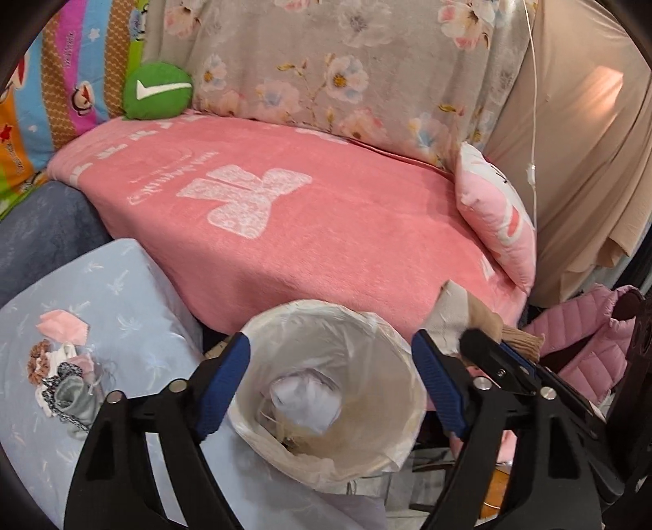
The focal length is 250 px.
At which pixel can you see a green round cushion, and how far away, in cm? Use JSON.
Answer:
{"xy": [157, 90], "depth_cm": 68.2}

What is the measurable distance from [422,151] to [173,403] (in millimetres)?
932

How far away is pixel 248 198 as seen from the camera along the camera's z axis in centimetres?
46.2

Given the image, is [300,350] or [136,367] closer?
[136,367]

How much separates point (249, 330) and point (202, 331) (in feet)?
0.935

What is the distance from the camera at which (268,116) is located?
0.853 meters

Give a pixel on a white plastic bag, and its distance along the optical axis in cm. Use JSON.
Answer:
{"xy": [391, 351], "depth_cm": 34.5}

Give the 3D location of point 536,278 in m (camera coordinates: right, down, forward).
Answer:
(0.883, 0.051, 0.810)

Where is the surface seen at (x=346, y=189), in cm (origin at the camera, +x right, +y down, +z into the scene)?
(3.6, -18.1, 56.9)

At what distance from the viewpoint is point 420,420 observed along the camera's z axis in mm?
261

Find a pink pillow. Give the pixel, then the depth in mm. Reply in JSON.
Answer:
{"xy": [497, 216], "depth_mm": 496}

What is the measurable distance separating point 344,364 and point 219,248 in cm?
29.6

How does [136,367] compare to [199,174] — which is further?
[199,174]

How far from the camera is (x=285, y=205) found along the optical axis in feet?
1.552

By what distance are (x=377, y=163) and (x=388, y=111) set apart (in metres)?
0.205

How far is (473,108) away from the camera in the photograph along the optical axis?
0.596 metres

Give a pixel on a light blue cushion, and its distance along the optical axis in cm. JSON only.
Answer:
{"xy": [122, 294], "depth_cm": 29.2}

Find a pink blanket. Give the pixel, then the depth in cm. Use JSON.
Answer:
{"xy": [285, 228], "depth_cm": 42.6}

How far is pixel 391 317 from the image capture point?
1.166 ft

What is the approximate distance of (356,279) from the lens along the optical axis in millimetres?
383

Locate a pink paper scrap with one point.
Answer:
[63, 328]

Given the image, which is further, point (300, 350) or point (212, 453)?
point (300, 350)

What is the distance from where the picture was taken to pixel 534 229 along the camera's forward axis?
56.9 centimetres
